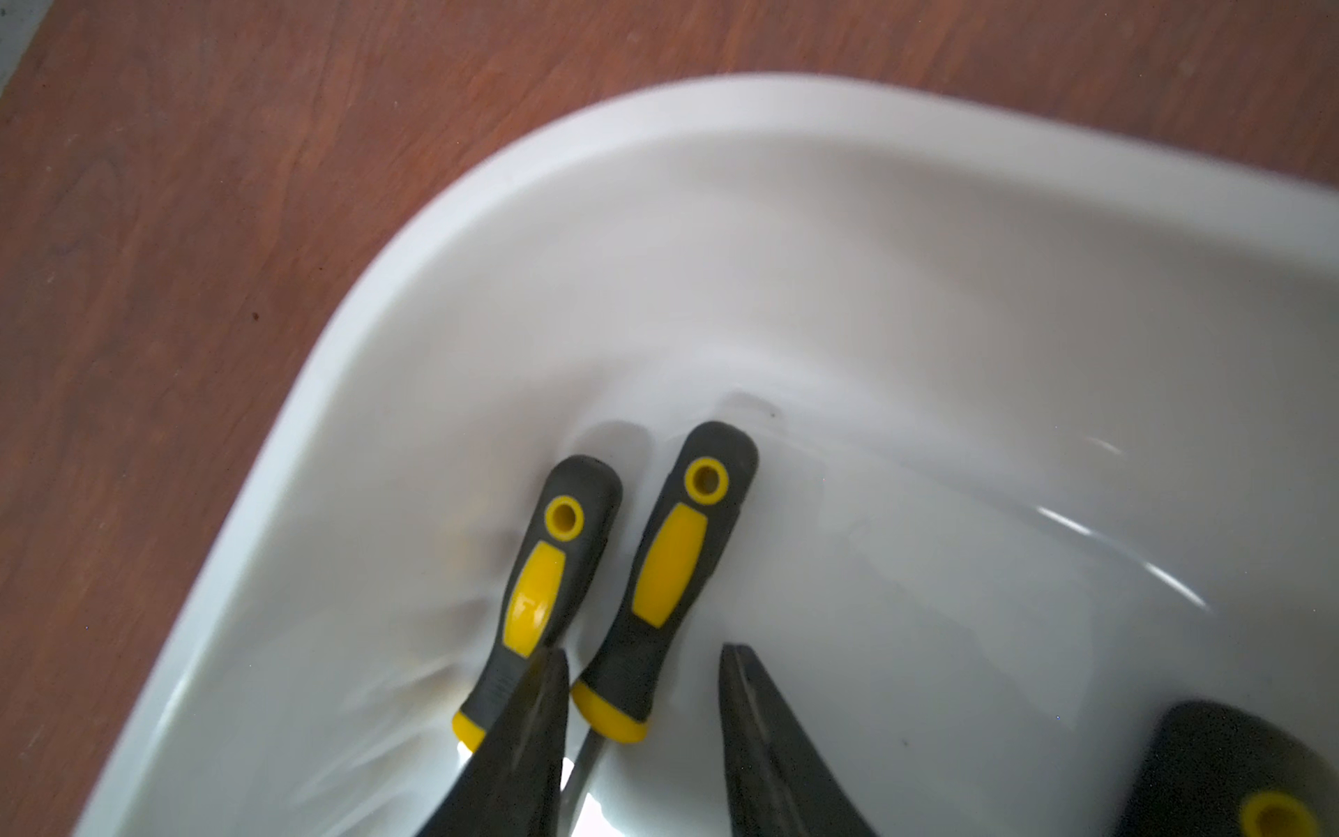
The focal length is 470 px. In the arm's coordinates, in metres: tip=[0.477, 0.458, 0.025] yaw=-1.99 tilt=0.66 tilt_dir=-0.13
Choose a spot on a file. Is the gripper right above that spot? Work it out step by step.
File: at (667, 572)
Going straight down, the gripper lands at: (657, 682)
Gap right in the picture ~ 0.004 m
Gap up in the picture ~ 0.021 m
Picture right, in the arm's axes = (cos(yaw), sin(yaw)) = (cos(-1.99), sin(-1.99)) = (-0.407, -0.913)
Picture up, in the arm's axes = (-sin(yaw), cos(yaw)) = (0.913, -0.407)
Move = gap right * picture right + gap up * picture up = 0.004 * (-0.407, -0.913) + 0.021 * (0.913, -0.407) = (0.018, -0.012) m
Goal = tip + move = (0.477, 0.458) + (0.018, -0.012) = (0.495, 0.446) m
Distance to move = sqrt(0.018**2 + (-0.012)**2) = 0.022 m
Lined up (within 0.02 m)? 0.022 >= 0.02, so no
